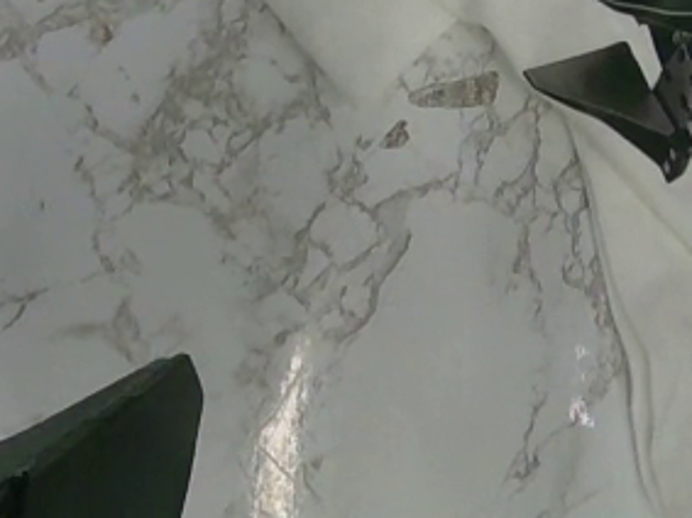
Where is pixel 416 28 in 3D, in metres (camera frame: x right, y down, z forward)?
(0.019, -0.060, 0.247)

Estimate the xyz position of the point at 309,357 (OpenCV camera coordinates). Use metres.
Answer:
(-0.008, 0.025, 0.241)

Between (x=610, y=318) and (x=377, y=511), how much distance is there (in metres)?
0.086

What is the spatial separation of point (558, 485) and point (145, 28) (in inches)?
6.38

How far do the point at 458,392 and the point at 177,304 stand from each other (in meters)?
0.077

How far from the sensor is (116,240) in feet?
0.739

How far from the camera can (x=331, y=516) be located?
0.801ft

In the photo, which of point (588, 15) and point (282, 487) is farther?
point (588, 15)

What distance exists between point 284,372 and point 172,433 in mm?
98

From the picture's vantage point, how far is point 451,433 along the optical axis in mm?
254

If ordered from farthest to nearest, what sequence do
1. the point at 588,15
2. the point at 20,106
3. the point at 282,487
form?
the point at 588,15, the point at 282,487, the point at 20,106

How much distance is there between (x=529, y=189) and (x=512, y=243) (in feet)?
0.051

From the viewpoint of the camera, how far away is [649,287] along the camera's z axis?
27.4 cm

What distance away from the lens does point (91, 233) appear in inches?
8.79

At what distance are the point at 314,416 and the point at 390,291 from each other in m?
0.037

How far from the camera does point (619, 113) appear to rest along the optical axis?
0.828 feet

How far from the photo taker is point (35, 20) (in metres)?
0.218

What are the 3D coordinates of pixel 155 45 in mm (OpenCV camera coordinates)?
(-43, -49, 227)

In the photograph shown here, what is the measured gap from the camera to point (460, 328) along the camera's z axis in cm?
25.4

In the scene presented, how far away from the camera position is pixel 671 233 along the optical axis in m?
0.276

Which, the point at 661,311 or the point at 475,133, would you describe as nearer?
the point at 475,133

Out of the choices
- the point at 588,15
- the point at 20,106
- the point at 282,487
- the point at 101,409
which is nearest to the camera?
the point at 101,409

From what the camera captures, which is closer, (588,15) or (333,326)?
(333,326)
